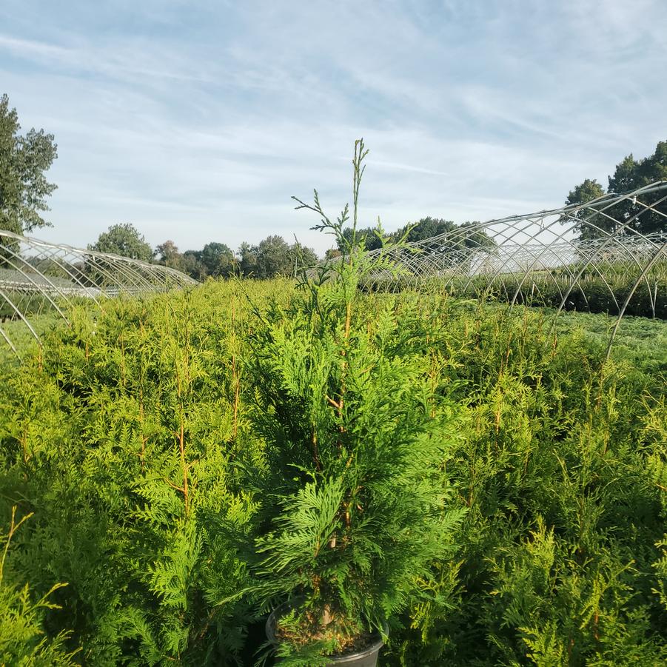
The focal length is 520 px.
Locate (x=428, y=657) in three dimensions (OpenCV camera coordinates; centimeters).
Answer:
(52, 177, 285)

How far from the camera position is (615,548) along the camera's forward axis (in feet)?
9.76

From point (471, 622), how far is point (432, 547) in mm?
1500

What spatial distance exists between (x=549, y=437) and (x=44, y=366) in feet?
19.5

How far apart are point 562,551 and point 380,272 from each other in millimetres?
20768

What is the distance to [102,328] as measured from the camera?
801 cm

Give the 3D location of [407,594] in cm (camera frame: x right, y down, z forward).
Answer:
(35, 124, 248)

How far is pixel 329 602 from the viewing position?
240 centimetres

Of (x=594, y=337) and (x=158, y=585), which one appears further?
(x=594, y=337)

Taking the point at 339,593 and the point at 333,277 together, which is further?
the point at 333,277

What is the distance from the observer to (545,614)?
2811mm

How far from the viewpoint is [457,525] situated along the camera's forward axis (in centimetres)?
301

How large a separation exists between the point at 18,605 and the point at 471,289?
18093 millimetres

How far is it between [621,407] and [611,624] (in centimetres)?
329

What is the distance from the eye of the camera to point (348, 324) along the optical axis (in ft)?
8.39

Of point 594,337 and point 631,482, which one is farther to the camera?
point 594,337

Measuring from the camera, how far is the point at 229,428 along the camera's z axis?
168 inches

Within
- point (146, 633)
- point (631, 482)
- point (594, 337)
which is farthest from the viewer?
point (594, 337)

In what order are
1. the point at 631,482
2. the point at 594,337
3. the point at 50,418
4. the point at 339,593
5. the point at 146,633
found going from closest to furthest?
1. the point at 339,593
2. the point at 146,633
3. the point at 631,482
4. the point at 50,418
5. the point at 594,337

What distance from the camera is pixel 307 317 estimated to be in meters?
2.67

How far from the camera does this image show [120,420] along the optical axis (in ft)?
14.8

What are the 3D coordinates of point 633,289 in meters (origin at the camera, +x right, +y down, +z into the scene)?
(4.63, -0.67, 8.04)

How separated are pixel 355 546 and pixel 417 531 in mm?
317
